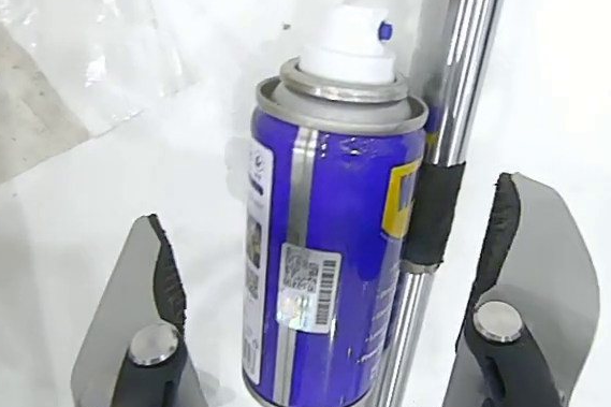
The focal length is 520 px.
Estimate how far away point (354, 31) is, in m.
0.121
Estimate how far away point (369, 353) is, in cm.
15.3
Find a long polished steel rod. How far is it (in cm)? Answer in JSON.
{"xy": [479, 4], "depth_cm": 12.9}
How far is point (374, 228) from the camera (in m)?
0.129
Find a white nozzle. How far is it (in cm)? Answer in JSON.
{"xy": [348, 49], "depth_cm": 12.2}
